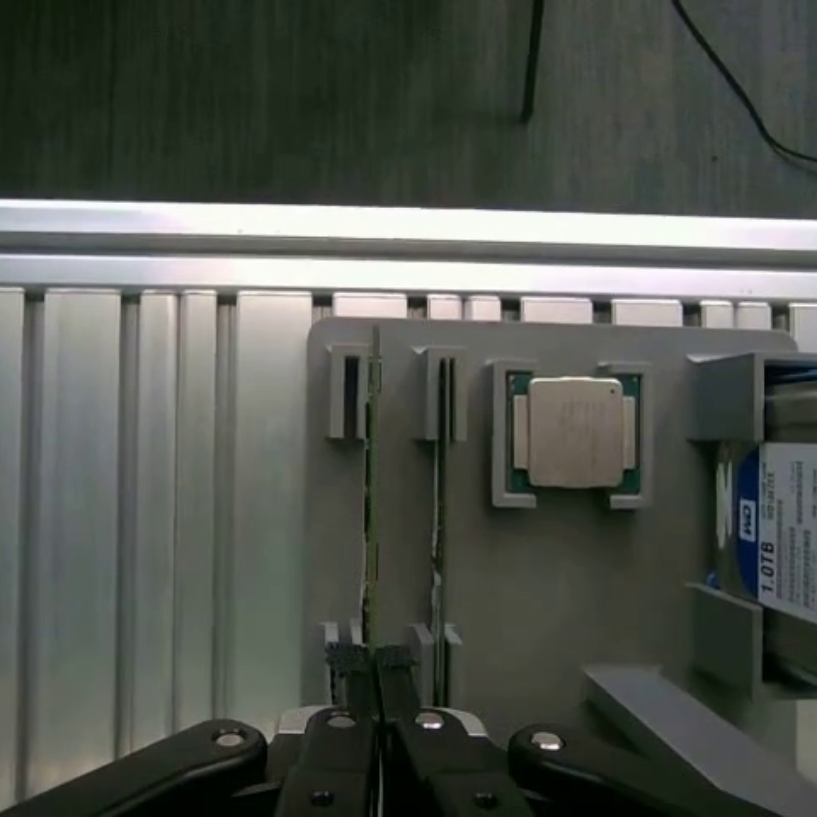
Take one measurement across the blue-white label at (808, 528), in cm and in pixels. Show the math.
Actual span ≈ 5.8 cm
Opposite edges: (808, 445), (808, 620)
Apparent span = 620 − 445 = 175 px
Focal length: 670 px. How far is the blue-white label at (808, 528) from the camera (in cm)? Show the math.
Depth = focal length × actual span / apparent span = 670 × 5.8 / 175 = 22.2 cm
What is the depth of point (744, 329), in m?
0.283
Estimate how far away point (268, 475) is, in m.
0.275
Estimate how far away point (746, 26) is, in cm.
119.3
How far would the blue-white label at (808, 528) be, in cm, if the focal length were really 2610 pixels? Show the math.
Depth = focal length × actual span / apparent span = 2610 × 5.8 / 175 = 86.5 cm
